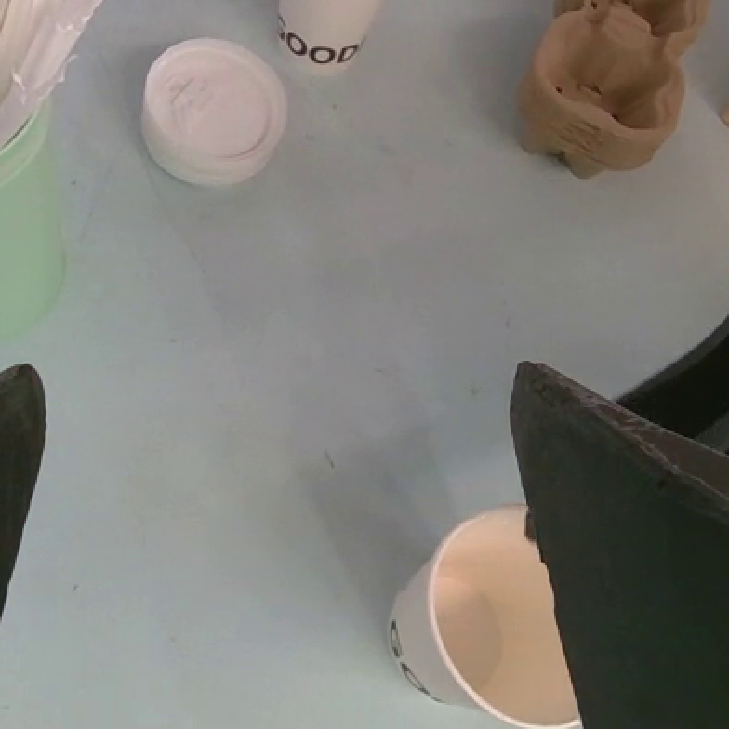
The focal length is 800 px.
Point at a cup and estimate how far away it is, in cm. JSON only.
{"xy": [475, 636], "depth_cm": 42.2}
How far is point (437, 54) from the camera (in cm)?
63.7
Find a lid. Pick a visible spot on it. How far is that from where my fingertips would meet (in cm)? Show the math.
Where the fingertips would meet: at (276, 381), depth ≈ 14.9 cm
Lid: at (212, 88), depth ≈ 52.6 cm
Forward = object depth - fingertip depth = 52.6 - 14.9 = 37.7 cm
Right of the fingertips ≈ -4.6 cm
Down from the fingertips ≈ -14.8 cm
Total distance = √(forward² + right² + down²) = √(37.7² + (-4.6)² + (-14.8)²) = 40.8 cm
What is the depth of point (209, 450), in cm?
44.9
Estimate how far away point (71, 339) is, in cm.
46.7
